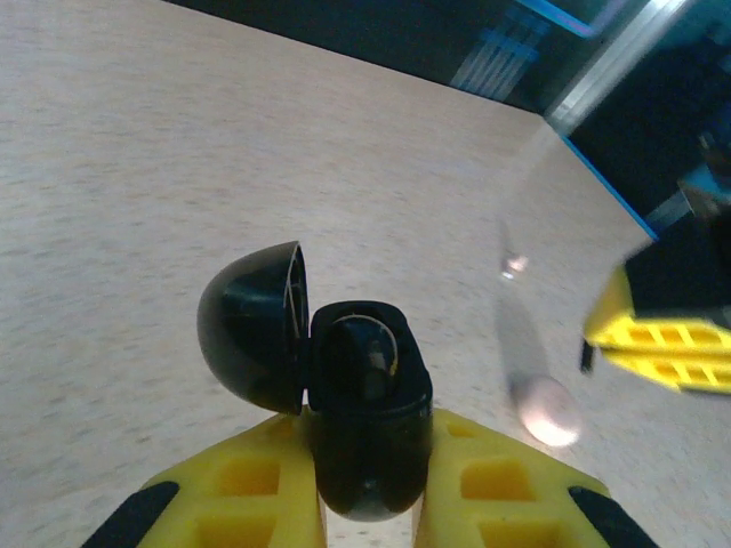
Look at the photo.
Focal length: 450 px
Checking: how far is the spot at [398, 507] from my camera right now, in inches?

approx. 2.7 in

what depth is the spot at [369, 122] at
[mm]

approx. 481 mm

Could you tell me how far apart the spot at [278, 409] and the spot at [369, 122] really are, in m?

approx. 0.449 m

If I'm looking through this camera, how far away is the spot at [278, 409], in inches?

approx. 2.8 in

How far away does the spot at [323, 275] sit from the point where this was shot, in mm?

approx. 304 mm

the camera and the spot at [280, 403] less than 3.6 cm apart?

no

